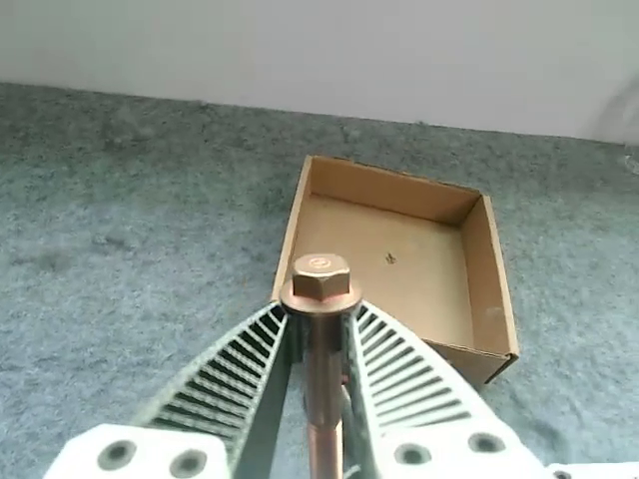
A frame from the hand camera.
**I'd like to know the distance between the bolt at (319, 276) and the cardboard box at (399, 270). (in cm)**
25.1 centimetres

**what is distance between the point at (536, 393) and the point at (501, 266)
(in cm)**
8.7 centimetres

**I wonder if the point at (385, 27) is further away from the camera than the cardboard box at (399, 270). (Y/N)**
Y

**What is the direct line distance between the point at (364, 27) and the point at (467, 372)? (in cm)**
33.0 centimetres

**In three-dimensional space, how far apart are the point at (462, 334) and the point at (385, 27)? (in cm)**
30.0 centimetres

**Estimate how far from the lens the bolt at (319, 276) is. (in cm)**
11.0 centimetres

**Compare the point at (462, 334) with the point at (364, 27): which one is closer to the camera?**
The point at (462, 334)

